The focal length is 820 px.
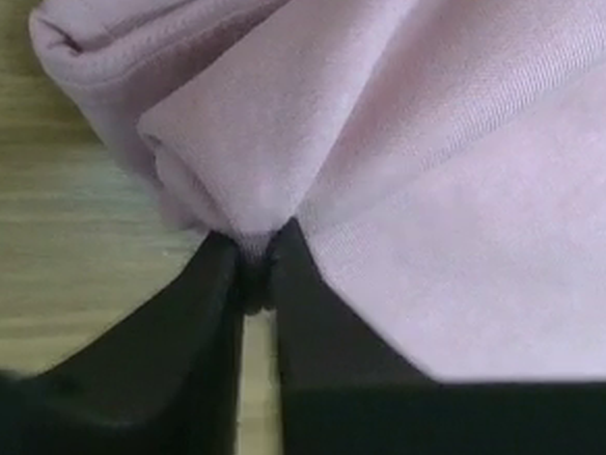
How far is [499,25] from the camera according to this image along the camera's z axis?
0.460 ft

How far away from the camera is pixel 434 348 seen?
0.20m

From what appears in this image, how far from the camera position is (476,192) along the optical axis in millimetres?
181

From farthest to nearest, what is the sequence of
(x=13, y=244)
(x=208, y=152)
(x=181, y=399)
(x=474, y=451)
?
(x=13, y=244) → (x=208, y=152) → (x=181, y=399) → (x=474, y=451)

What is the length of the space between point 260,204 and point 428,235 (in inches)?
2.38

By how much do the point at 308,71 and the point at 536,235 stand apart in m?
0.08

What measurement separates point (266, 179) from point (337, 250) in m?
0.05

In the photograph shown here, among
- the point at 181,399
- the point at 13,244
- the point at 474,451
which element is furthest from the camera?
the point at 13,244

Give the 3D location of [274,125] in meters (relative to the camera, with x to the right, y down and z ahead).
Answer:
(-0.005, -0.017, 0.137)

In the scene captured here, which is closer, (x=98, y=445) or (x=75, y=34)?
(x=98, y=445)

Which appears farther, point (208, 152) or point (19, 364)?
point (19, 364)

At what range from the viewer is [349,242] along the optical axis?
0.593 feet

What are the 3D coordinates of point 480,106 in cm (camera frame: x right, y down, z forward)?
(3.1, -2.1, 14.3)

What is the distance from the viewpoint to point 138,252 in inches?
7.30

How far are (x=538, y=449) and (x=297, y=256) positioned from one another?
90mm

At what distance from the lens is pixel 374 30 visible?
0.14 metres

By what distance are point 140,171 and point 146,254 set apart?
2.4 centimetres

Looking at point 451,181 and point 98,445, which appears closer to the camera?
point 98,445

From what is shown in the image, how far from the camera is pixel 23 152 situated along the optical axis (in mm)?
163

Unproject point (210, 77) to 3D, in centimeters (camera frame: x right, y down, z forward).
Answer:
(-1.6, -2.7, 14.2)

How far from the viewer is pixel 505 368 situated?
0.707 ft

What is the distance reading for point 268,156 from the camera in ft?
0.45

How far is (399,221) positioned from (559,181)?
0.04 meters
